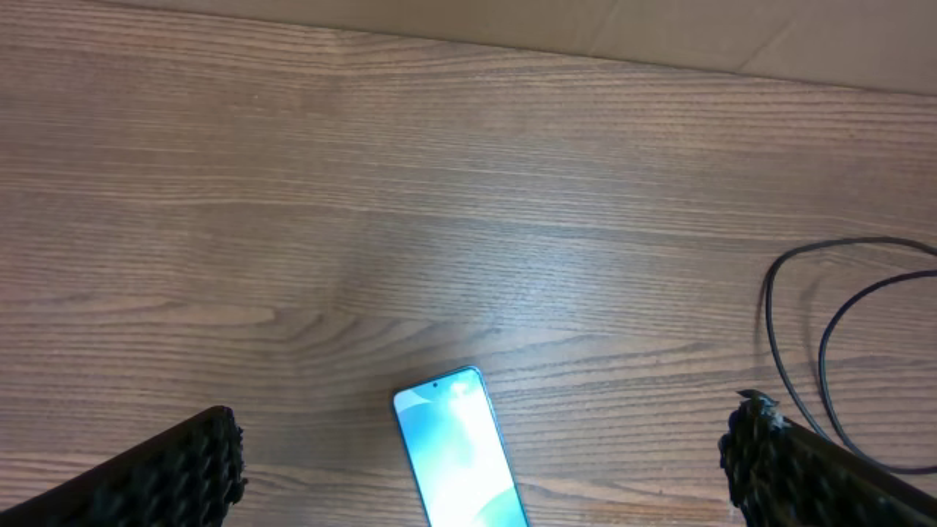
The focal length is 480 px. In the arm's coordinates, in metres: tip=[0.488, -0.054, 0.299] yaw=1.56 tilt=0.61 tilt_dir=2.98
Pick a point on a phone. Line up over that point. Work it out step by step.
Phone: at (444, 410)
Where the gripper would land: (429, 359)
Offset right in the image ~ 0.012 m
Offset up in the image ~ -0.040 m
Image right, in the arm's axes = (cos(yaw), sin(yaw)) = (cos(1.56), sin(1.56)) = (0.011, 1.000)
Image up, in the arm's axes = (-sin(yaw), cos(yaw)) = (-1.000, 0.011)
Move = offset right * image right + offset up * image up = 0.012 * (0.011, 1.000) + (-0.040) * (-1.000, 0.011) = (0.040, 0.012) m
New position = tip + move = (0.488, -0.054) + (0.040, 0.012) = (0.528, -0.042) m
Distance to move = sqrt(0.040**2 + 0.012**2) = 0.042 m
Lined up before moving (within 0.02 m)? 0.042 >= 0.02, so no
